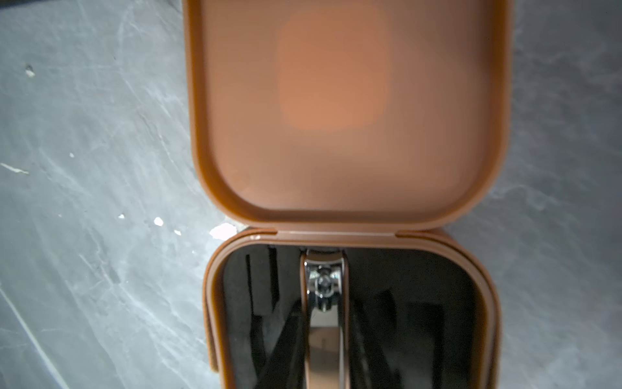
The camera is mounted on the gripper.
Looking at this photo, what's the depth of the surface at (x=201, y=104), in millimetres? 72 millimetres
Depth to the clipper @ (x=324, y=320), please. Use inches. 2.9 inches
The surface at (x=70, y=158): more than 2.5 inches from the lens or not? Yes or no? yes
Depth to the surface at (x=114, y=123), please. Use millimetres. 89 millimetres
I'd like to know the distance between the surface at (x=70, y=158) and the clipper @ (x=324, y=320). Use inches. 4.9 inches
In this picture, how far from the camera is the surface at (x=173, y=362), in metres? 0.114 metres
